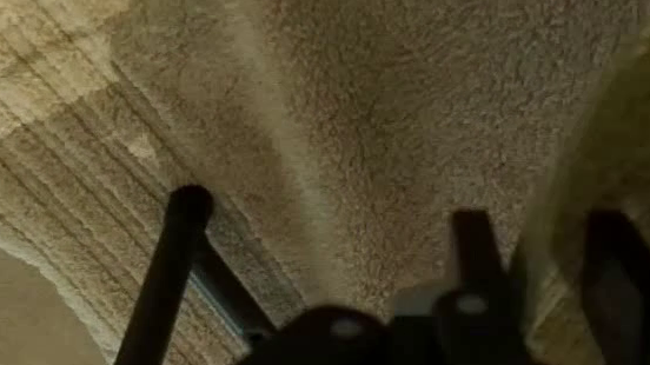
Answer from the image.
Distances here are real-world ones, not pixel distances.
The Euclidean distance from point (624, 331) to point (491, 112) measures 0.170m.
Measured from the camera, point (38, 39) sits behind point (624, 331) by 0.160m.
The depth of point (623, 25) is 0.281m.
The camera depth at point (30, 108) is 0.320m.
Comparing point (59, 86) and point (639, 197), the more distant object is point (59, 86).
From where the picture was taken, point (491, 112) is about 0.304m away.
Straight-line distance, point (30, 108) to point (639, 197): 0.228m.
